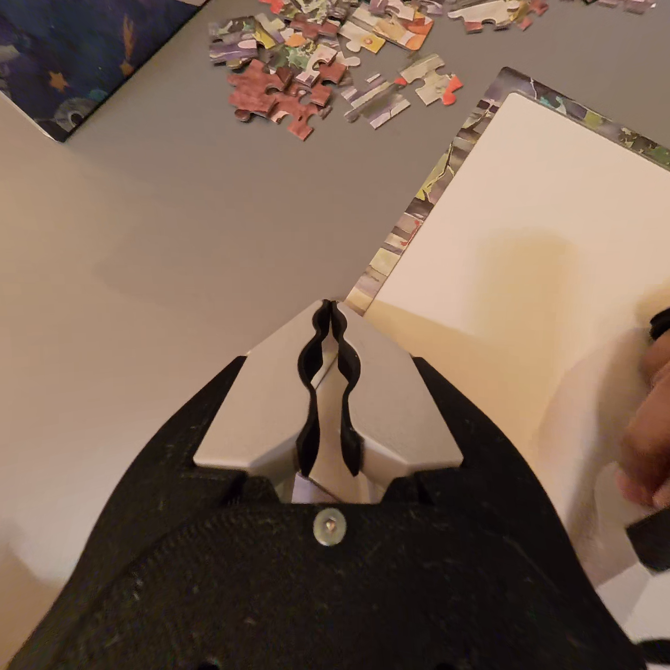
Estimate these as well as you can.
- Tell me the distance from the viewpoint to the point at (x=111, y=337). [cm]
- 14.7 cm.
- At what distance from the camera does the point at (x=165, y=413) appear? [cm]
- 14.1 cm.
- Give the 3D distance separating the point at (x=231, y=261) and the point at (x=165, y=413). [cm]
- 8.7 cm.
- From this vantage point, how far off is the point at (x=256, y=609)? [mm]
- 41 mm.
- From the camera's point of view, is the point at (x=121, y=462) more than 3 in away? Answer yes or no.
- Yes.
